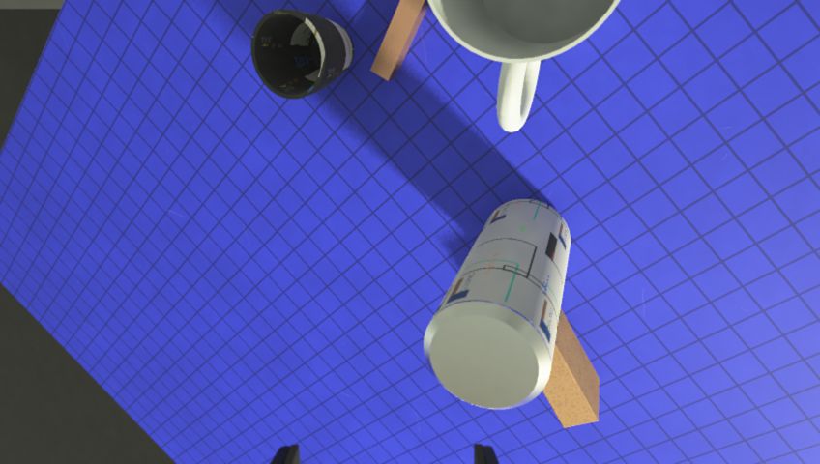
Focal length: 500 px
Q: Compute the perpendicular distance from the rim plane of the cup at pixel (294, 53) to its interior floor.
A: about 48 mm
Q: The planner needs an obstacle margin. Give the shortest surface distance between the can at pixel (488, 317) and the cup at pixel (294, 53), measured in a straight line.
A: about 120 mm
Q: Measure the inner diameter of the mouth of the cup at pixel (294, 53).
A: about 41 mm
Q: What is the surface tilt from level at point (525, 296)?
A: about 90°
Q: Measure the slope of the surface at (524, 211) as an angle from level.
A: about 90°
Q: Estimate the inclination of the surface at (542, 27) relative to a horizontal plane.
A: about 0°
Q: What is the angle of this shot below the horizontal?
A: about 60°
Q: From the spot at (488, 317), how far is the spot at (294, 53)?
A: about 207 mm
